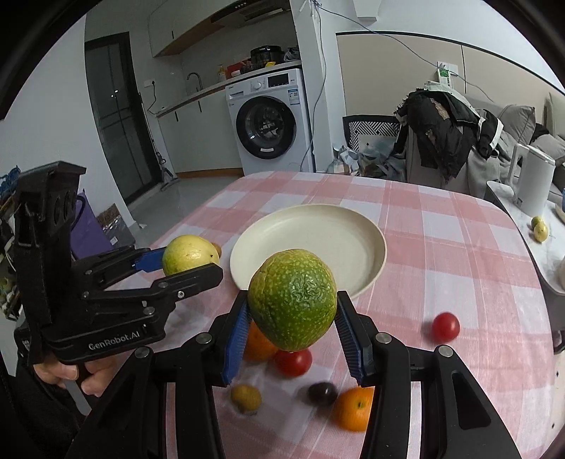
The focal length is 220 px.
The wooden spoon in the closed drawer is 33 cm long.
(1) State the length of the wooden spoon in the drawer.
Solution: The wooden spoon is 33 cm long.
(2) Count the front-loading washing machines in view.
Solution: One washing machine.
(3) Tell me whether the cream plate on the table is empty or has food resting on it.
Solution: The cream plate looks empty.
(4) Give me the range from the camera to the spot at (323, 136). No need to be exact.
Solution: 51 inches.
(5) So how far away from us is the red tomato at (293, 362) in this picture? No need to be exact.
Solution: 6 inches.
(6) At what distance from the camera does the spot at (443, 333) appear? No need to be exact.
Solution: 6 inches.
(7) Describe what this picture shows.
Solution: A black robotic gripper holds a round green fruit above a pink and white checked table with a cream plate and scattered fruit, with a kitchen area and a sofa behind.
